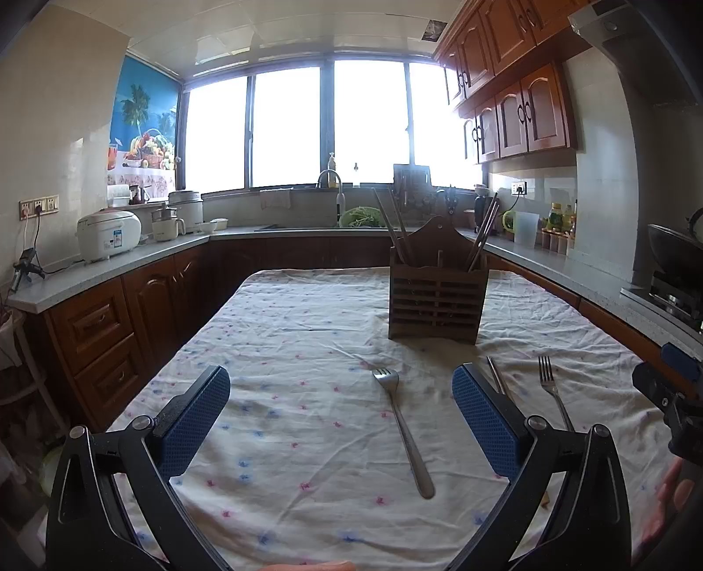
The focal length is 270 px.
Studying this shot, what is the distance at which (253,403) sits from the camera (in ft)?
0.867

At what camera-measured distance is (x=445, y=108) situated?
5.508 feet

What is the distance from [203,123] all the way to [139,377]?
215.7 cm

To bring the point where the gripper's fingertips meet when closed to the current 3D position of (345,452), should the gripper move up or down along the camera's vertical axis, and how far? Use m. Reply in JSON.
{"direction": "down", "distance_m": 0.108}

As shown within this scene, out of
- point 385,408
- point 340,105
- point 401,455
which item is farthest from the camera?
point 340,105

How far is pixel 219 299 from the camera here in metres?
1.549

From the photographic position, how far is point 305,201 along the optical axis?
6.189 ft

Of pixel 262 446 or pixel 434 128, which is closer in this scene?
pixel 262 446

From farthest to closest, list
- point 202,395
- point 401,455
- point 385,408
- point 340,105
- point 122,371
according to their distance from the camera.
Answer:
point 340,105
point 122,371
point 385,408
point 401,455
point 202,395

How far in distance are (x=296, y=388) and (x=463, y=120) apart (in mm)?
2178

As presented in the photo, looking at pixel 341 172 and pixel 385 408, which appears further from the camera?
pixel 341 172

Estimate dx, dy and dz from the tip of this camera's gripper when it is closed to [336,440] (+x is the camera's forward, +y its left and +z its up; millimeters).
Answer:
(89, 1, -104)

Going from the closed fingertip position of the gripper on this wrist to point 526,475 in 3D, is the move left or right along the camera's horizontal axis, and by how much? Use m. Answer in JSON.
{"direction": "right", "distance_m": 0.046}

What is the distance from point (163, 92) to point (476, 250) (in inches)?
100.35

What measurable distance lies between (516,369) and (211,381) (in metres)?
0.366

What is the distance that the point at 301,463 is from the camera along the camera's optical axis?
0.633 ft

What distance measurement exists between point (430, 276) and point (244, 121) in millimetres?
2267

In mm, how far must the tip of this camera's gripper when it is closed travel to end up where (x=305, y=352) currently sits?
248

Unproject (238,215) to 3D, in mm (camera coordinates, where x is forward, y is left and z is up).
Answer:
(1943, 765, 565)

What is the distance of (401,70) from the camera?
1698 mm

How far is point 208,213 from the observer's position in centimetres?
197.4

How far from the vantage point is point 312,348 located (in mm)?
382

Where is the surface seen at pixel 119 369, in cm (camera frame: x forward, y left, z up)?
(73.6, 81.6, -30.2)

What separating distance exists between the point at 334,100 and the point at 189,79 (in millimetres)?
1436

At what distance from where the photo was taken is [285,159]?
200.3 centimetres

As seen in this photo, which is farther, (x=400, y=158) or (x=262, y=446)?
(x=400, y=158)

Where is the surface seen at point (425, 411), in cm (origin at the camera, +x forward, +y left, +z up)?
(25.1, -9.1, -12.8)
